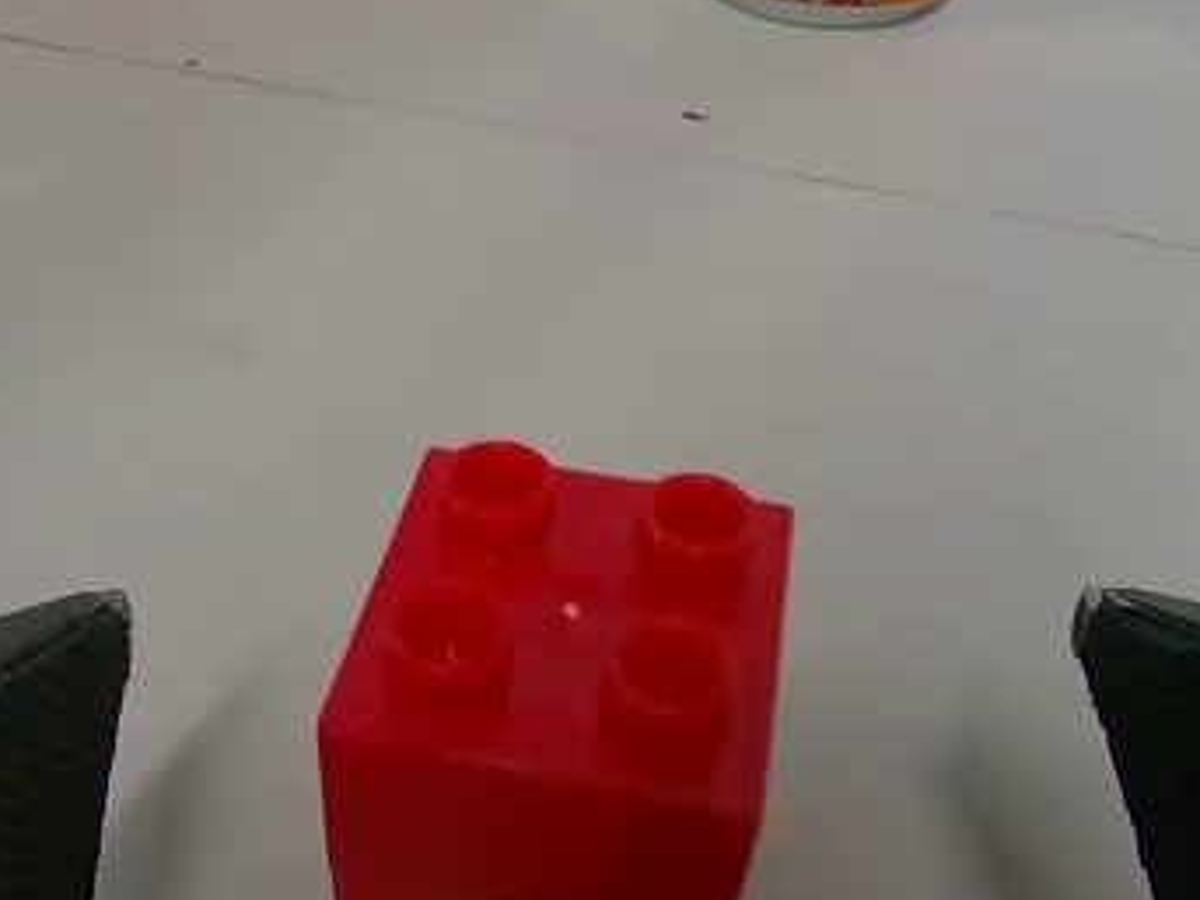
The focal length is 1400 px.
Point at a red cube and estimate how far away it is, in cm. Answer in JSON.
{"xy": [565, 747], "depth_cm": 9.6}
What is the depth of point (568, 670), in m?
0.101
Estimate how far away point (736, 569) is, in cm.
10.5
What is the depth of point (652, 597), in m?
0.106
